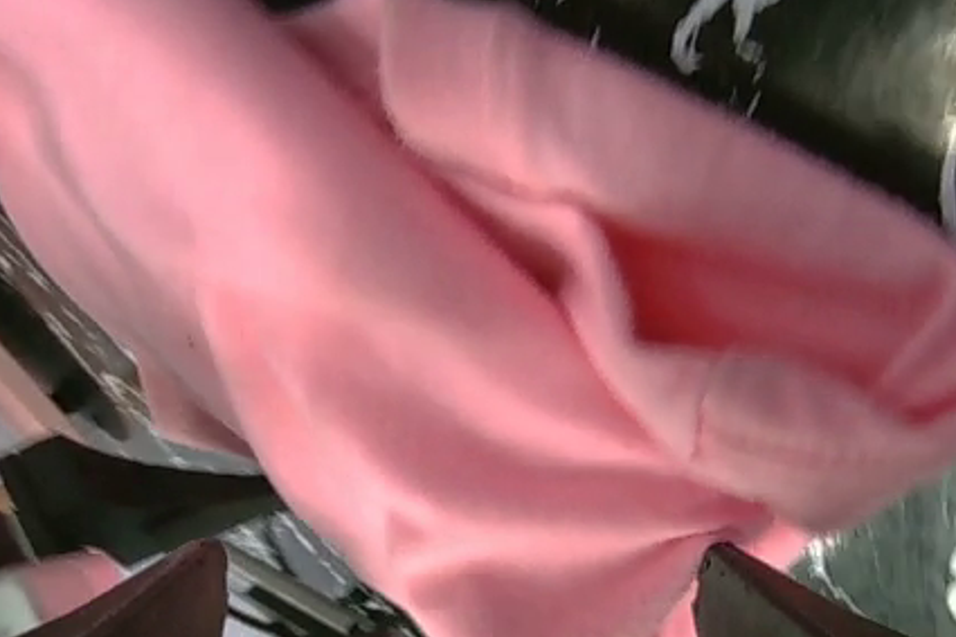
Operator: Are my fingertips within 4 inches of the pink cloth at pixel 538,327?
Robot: yes
